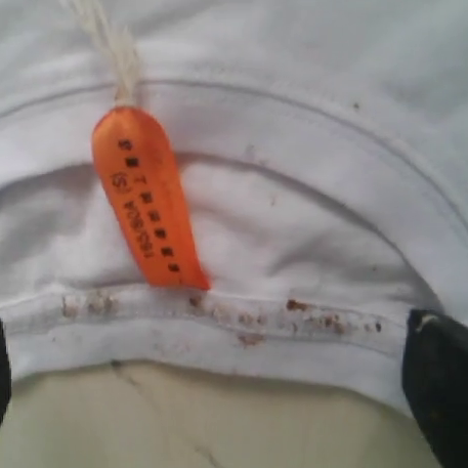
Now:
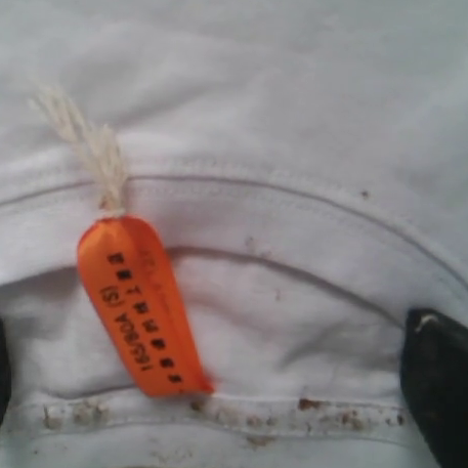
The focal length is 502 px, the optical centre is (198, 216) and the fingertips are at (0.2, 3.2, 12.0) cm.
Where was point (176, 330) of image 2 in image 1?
[178, 224]
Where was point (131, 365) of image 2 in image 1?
[137, 253]
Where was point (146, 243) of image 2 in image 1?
[155, 139]
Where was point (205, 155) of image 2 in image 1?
[214, 62]
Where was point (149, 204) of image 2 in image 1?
[161, 108]
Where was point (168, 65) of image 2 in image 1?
out of view
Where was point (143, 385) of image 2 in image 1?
[147, 273]
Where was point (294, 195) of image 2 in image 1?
[292, 105]
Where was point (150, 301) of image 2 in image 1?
[154, 193]
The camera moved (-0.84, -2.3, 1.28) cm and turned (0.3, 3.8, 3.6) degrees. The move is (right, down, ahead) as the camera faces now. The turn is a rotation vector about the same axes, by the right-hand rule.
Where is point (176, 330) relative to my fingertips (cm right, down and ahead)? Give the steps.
In image 1: (178, 224)
Lens distortion: small
Corrected for the turn = (178, 224) rotated by (-0.3, -3.8, -3.6) degrees = (145, 229)
Shift in y = 229 − 330 = -101 px
Pixels from centre = 229 − 216 = 13 px
Depth = (focal length × move down − pixels from centre × move ahead) / shift = (502 × (-2.3) − 13 × 1.28) / (-101) = (-1154.6 − 16.64) / (-101) = -1171.24 / (-101) = 11.6 cm
Right of the camera = (x − centre x) × depth / focal length = (176 − 198) × 11.6 / 502 = -0.5 cm
Down from the camera = (y − centre y) × depth / focal length = (330 − 216) × 11.6 / 502 = 2.6 cm
From the fingertips = (right, down, depth) − fingertips = (-0.5, 2.6, 11.6) − (0.2, 3.2, 12.0) = (-0.7, -0.6, -0.4) cm
Between the fingers? yes
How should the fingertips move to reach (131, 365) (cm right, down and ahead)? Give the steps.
In image 1: (137, 253)
Lens distortion: small
Corrected for the turn = (137, 253) rotated by (-0.3, -3.8, -3.6) degrees = (105, 261)
Shift in y = 261 − 365 = -104 px
Pixels from centre = 261 − 216 = 45 px
Depth = (focal length × move down − pixels from centre × move ahead) / shift = (502 × (-2.3) − 45 × 1.28) / (-104) = (-1154.6 − 57.6) / (-104) = -1212.2 / (-104) = 11.7 cm
Right of the camera = (x − centre x) × depth / focal length = (131 − 198) × 11.7 / 502 = -1.6 cm
Down from the camera = (y − centre y) × depth / focal length = (365 − 216) × 11.7 / 502 = 3.5 cm
From the fingertips = (right, down, depth) − fingertips = (-1.6, 3.5, 11.7) − (0.2, 3.2, 12.0) = (-1.8, 0.3, -0.3) cm
Between the fingers? yes
